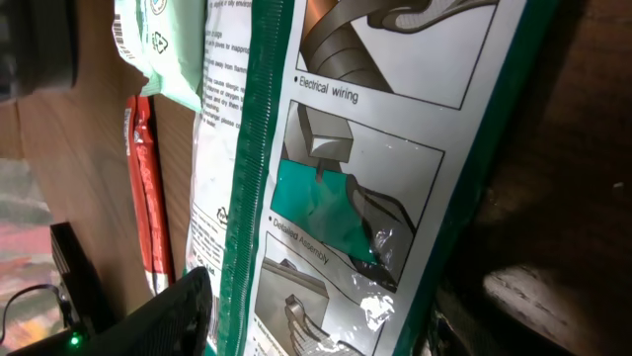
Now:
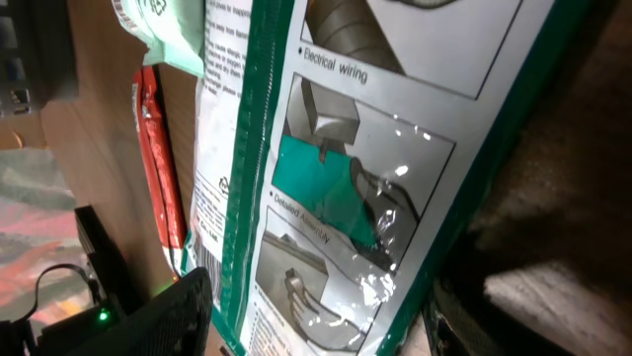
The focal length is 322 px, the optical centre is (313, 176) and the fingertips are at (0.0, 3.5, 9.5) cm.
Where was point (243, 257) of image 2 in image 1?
[241, 288]
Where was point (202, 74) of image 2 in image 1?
[200, 109]
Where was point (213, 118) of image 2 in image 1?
[211, 149]
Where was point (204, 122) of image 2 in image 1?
[202, 154]
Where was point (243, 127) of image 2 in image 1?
[242, 155]
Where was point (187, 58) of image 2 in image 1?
[185, 94]
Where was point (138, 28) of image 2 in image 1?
[137, 60]
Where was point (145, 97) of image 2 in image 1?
[138, 123]
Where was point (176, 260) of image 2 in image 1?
[159, 285]
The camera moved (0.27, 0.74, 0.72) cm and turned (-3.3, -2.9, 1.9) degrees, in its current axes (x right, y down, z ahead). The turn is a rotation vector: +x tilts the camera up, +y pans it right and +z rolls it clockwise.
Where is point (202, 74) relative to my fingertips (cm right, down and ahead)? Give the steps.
Same point in image 1: (200, 109)
Lens distortion: small
With the camera's turn undone = (200, 109) rotated by (3.3, 2.9, -1.9) degrees = (214, 94)
Disparity in y = 94 − 74 = 20 px
Pixels from centre = 94 − 176 = -82 px
Depth = (focal length × move down − pixels from centre × move ahead) ÷ disparity = (322 × 0.74 − (-82) × 0.72) ÷ 20 = (238.28 − (-59.04)) ÷ 20 = 297.32 ÷ 20 = 14.9 cm
Right of the camera = (x − centre x) × depth ÷ focal length = (202 − 313) × 14.9 ÷ 322 = -5.1 cm
Down from the camera = (y − centre y) × depth ÷ focal length = (74 − 176) × 14.9 ÷ 322 = -4.7 cm
From the fingertips = (right, down, depth) − fingertips = (-5.1, -4.7, 14.9) − (0.0, 3.5, 9.5) = (-5.1, -8.2, 5.4) cm
Between the fingers? no
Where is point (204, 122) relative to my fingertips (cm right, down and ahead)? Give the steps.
Same point in image 1: (202, 154)
Lens distortion: small, but there's too little parallax to triangulate reliably
Estimated depth ≈ 14.4 cm
Right of the camera = (x − centre x) × depth ÷ focal length = (204 − 313) × 14.4 ÷ 322 = -4.9 cm
Down from the camera = (y − centre y) × depth ÷ focal length = (122 − 176) × 14.4 ÷ 322 = -2.4 cm
From the fingertips = (right, down, depth) − fingertips = (-4.9, -2.4, 14.4) − (0.0, 3.5, 9.5) = (-4.9, -5.9, 4.9) cm
Between the fingers? no
